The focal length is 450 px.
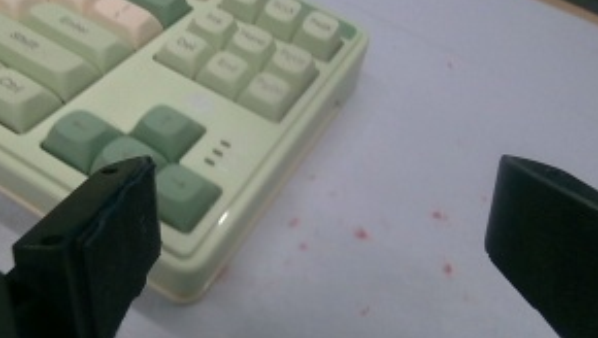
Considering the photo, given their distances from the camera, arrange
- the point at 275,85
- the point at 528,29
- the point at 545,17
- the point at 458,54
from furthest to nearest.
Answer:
the point at 545,17 > the point at 528,29 > the point at 458,54 > the point at 275,85

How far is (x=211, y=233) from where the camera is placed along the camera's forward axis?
13.8 centimetres

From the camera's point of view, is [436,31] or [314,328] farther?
[436,31]

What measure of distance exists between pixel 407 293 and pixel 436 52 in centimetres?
17.8

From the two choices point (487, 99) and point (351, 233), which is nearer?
point (351, 233)

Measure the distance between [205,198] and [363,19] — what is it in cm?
20.2

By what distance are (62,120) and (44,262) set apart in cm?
9.3

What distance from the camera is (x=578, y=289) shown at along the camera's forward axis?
0.247ft

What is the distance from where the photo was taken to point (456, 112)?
252mm

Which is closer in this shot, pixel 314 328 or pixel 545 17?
pixel 314 328

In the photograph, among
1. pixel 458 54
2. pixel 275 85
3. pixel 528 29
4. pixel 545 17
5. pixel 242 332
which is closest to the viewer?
pixel 242 332

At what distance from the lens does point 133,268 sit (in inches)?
3.25

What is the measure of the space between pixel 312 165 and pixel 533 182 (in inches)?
4.64

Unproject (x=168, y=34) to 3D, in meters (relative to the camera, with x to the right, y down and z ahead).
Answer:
(-0.055, -0.057, 0.187)

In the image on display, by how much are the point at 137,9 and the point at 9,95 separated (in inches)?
2.55

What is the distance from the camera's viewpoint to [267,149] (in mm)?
161

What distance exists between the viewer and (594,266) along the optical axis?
0.07 metres

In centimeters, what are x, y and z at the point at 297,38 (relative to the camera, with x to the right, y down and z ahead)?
(0.0, -5.8, 19.8)

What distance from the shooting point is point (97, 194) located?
3.06 inches

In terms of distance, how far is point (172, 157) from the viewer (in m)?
0.15

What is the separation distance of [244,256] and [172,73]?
0.08 metres

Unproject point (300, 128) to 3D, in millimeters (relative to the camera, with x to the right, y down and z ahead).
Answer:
(0, -15, 172)

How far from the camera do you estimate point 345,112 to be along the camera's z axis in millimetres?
226
